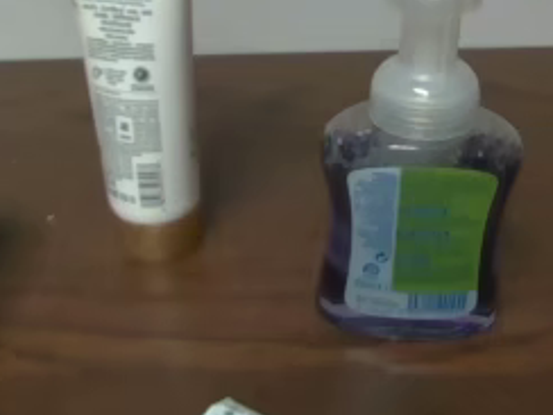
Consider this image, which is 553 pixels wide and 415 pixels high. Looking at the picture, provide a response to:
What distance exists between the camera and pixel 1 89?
1.872ft

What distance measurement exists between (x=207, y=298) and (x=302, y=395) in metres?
0.08

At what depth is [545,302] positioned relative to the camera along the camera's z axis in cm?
36.6

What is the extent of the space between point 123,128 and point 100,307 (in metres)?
0.09

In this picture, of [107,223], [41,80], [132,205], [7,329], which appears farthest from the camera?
[41,80]

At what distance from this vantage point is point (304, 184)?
0.45m

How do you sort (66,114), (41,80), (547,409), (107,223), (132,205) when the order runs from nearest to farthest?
(547,409) < (132,205) < (107,223) < (66,114) < (41,80)

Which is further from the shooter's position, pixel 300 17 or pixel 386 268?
pixel 300 17

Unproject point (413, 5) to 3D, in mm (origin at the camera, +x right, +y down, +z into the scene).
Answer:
(51, -75, 272)

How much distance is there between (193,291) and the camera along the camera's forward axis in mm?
374

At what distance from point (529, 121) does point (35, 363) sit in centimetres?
35.8

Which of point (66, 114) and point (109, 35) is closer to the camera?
point (109, 35)

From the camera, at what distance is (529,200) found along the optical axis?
43.6cm

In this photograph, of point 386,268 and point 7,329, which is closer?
point 386,268

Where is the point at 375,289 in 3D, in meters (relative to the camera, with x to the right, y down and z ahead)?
(0.042, 0.035, 0.328)

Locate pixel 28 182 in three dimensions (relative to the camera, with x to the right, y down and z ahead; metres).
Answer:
(-0.158, -0.016, 0.459)

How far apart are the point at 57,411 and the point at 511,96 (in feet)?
1.27

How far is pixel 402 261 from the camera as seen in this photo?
31.7 centimetres

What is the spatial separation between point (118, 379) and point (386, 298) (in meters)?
0.12

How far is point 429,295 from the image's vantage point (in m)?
0.33

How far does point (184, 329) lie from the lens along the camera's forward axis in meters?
0.35

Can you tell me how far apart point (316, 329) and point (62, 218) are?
169mm

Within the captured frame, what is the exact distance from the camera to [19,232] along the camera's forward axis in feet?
1.36
